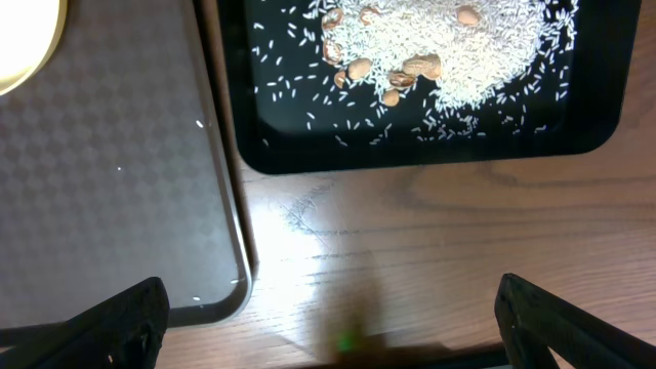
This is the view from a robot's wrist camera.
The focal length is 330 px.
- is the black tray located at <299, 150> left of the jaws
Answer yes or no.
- Yes.
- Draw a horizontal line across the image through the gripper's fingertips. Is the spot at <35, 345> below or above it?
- Below.
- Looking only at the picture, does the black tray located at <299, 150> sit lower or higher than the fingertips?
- Higher.
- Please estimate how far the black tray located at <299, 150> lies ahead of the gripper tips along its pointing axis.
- 19 cm.
